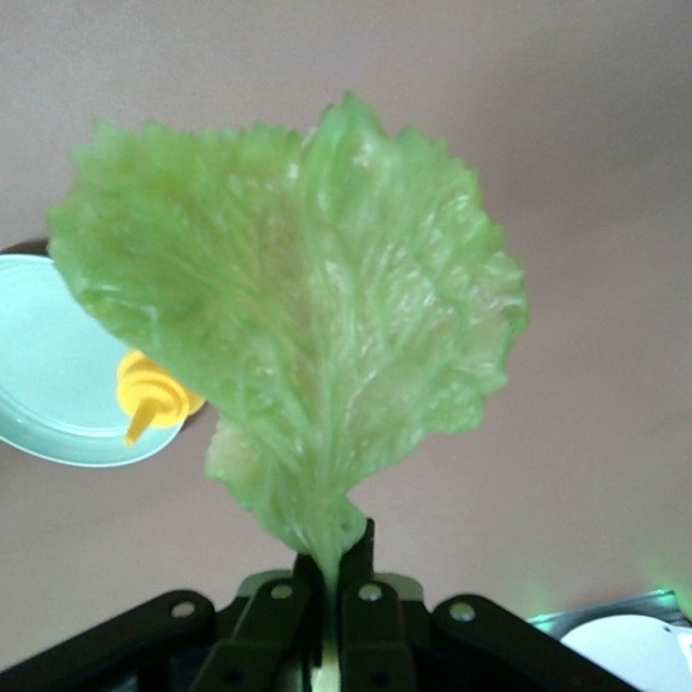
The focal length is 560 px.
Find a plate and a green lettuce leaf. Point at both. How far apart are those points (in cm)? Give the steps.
Plate: pixel (22, 359), depth ≈ 44.8 cm
Green lettuce leaf: pixel (323, 280), depth ≈ 12.9 cm
Difference in the image plane ≈ 27.7 cm
Depth difference = 44.8 - 12.9 = 31.9 cm
Straight-line distance = √(difference in the image plane² + depth difference²) = √(27.7² + 31.9²) = 42.2 cm
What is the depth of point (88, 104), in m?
0.348
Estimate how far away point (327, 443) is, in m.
0.125
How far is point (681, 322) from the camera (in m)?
0.429
